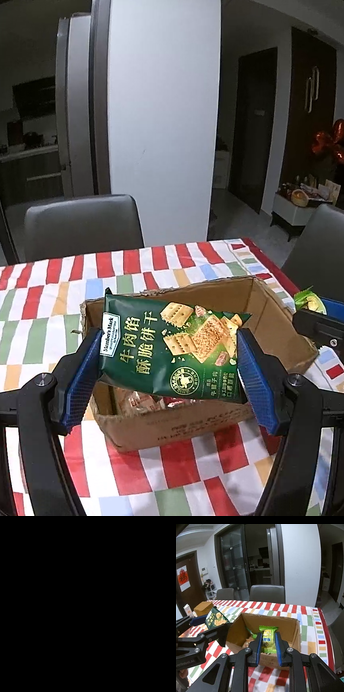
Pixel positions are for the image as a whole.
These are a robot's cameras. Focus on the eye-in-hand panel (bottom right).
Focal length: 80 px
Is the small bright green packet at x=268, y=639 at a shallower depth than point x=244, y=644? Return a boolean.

True

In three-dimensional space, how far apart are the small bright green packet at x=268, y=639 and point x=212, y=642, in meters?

Roughly 0.449m.

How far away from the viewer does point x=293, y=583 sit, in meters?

Roughly 1.195m.

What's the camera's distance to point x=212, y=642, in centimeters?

It's roughly 39.3cm from the lens.

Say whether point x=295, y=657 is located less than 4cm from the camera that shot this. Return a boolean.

False

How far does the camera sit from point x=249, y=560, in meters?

Its depth is about 3.359m.

